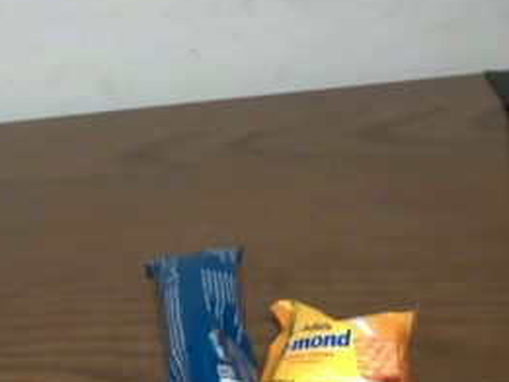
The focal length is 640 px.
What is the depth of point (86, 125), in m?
0.591
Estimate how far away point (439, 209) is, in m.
0.417
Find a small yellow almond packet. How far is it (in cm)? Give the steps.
Position in the image: (336, 365)
Edge pixels: (268, 357), (407, 370)
Apparent span = √((407 - 268)² + (370 - 357)²) = 140 px
Real span ≈ 6.1 cm
Distance = focal length × real span / apparent span = 640 × 6.1 / 140 = 27.9 cm
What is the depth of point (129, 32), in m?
0.584
